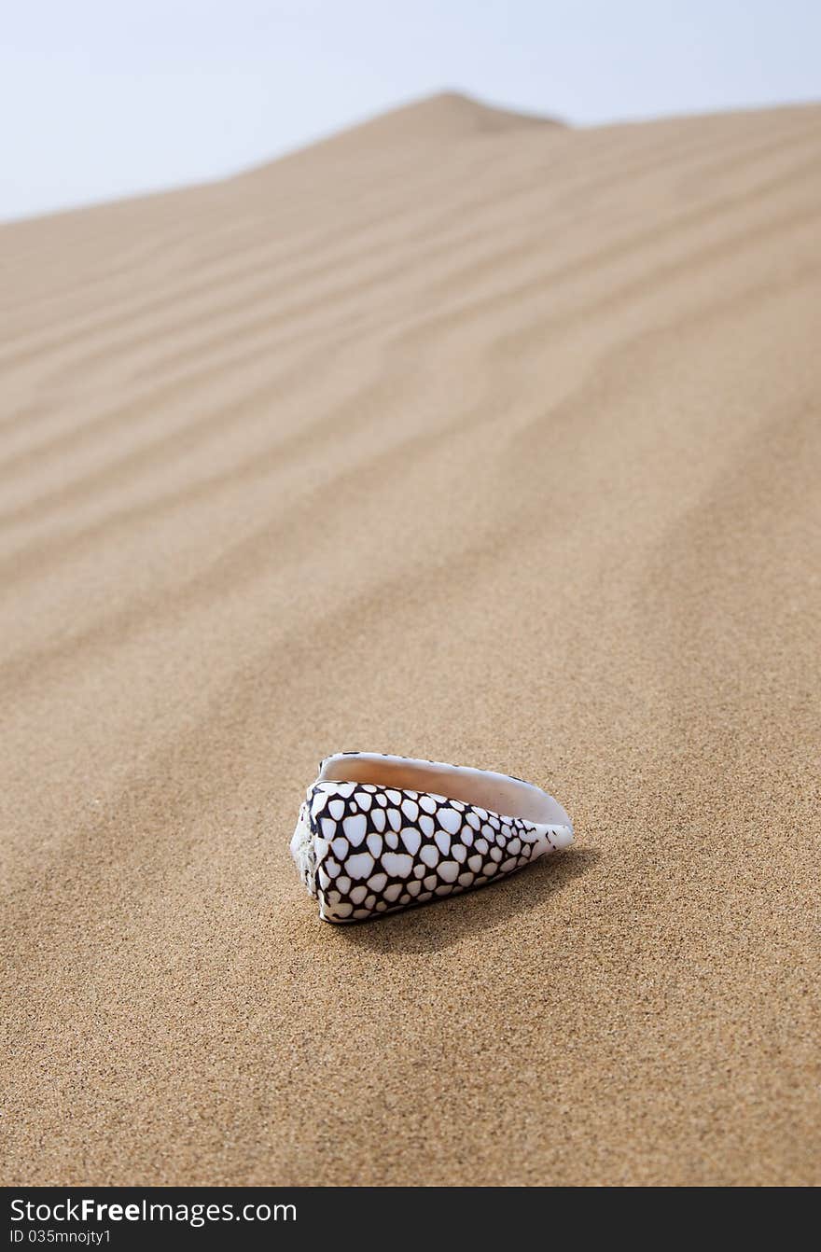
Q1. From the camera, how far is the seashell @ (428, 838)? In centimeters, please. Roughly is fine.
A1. 41 centimeters.

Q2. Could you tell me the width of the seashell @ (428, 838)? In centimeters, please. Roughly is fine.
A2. 4 centimeters.

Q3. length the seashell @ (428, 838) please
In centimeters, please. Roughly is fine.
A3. 7 centimeters.

